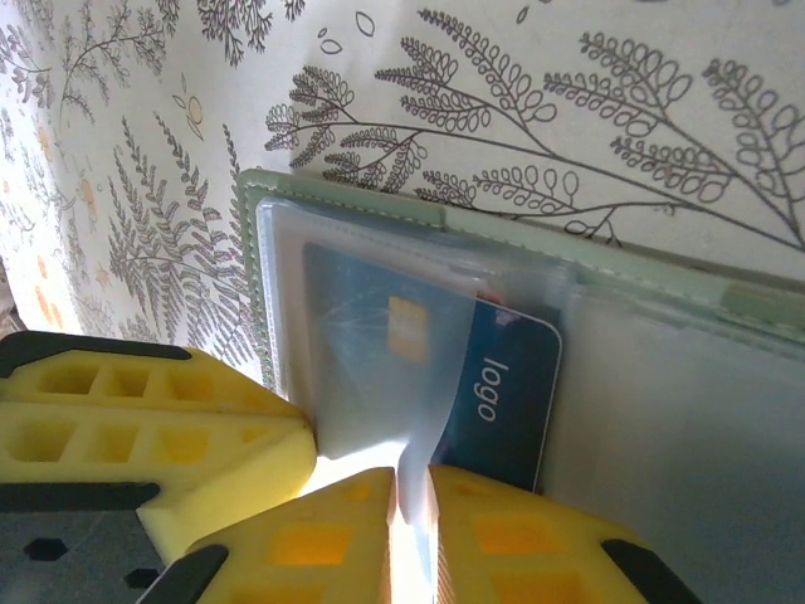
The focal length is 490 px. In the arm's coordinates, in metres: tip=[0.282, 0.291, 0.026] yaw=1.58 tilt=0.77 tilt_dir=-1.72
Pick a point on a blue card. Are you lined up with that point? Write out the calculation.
Blue card: pixel (503, 391)
Going straight down, the gripper lands at: (428, 476)
Error right in the image ≈ 0.015 m
Error up in the image ≈ 0.025 m
Image right, in the arm's axes = (cos(yaw), sin(yaw)) = (cos(1.58), sin(1.58)) = (-0.009, 1.000)
Image up, in the arm's axes = (-sin(yaw), cos(yaw)) = (-1.000, -0.009)
Move = error right × image right + error up × image up = 0.015 × (-0.009, 1.000) + 0.025 × (-1.000, -0.009) = (-0.025, 0.015) m
New position = tip + move = (0.282, 0.291) + (-0.025, 0.015) = (0.257, 0.306) m
Distance to move = √((-0.025)² + 0.015²) = 0.029 m
Lined up (within 0.02 m)? 0.029 ≥ 0.02, so no
